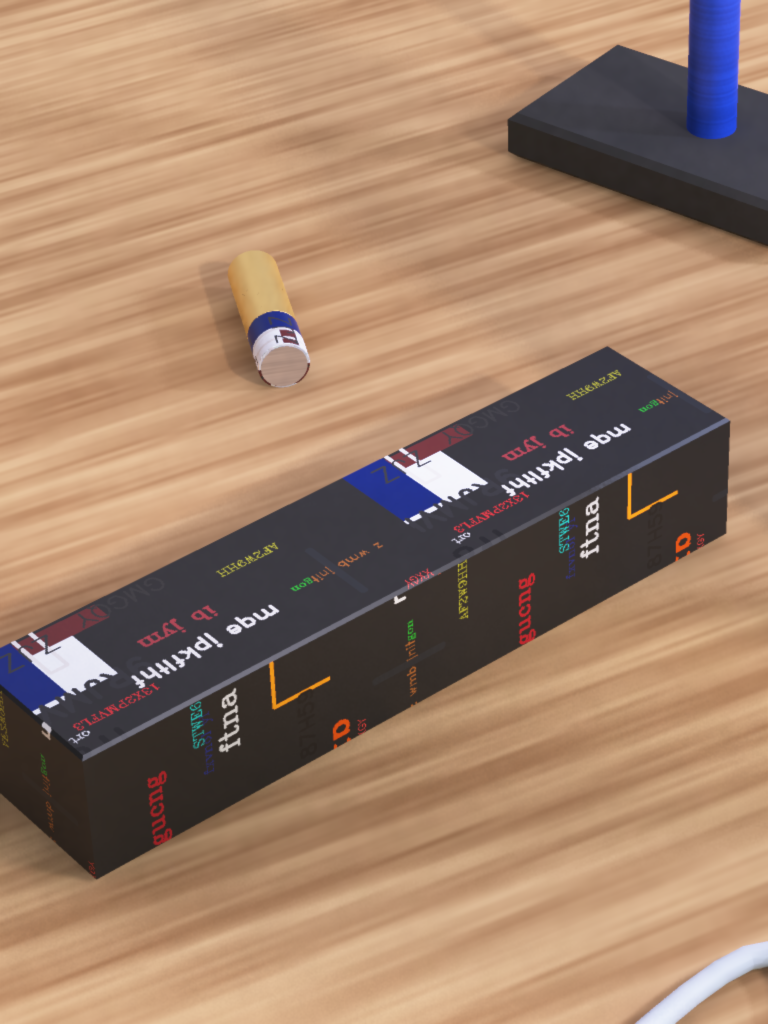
Quick check: the battery wider than 3 cm? Return JSON.
=> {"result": false}
